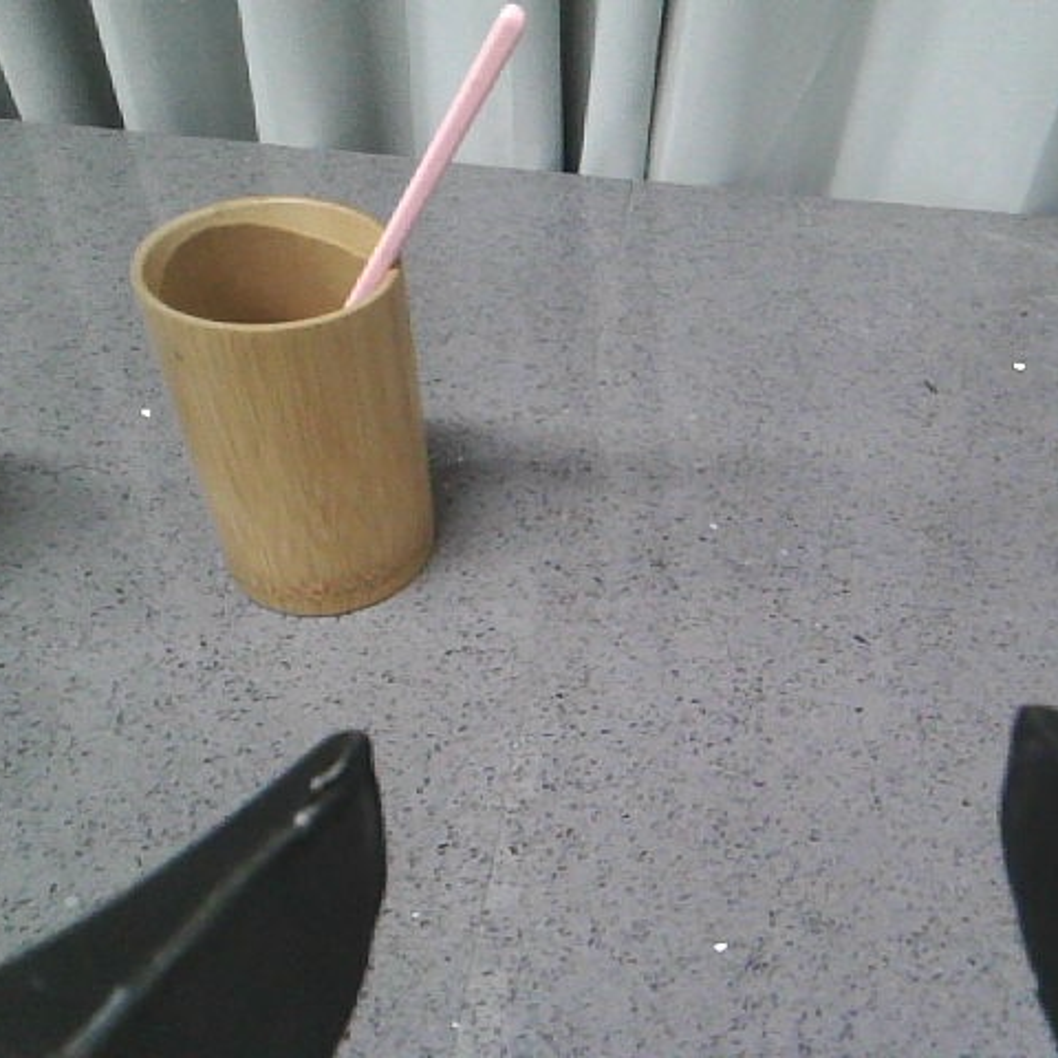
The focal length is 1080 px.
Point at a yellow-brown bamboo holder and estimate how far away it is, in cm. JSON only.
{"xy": [292, 408], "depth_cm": 33.5}
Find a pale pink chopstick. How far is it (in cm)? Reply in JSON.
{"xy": [439, 153], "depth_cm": 31.9}
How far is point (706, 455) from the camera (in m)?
0.492
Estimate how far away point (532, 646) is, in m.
0.402
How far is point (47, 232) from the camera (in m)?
0.580
